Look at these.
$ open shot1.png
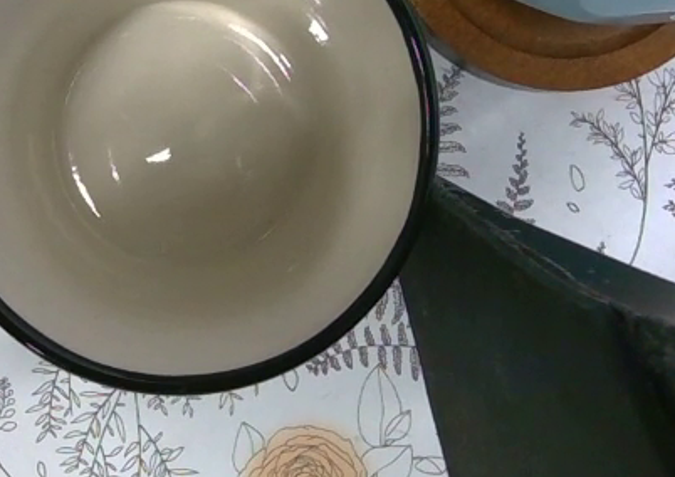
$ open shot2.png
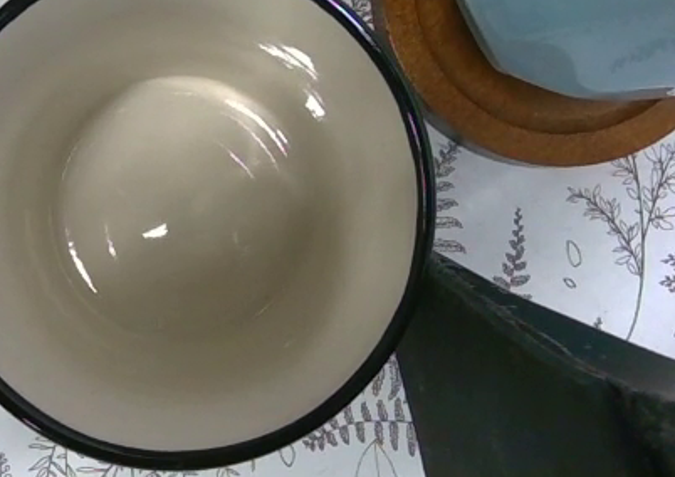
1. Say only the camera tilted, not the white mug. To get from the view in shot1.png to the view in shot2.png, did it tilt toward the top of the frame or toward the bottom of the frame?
Toward the top of the frame
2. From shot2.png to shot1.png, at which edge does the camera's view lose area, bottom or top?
Top
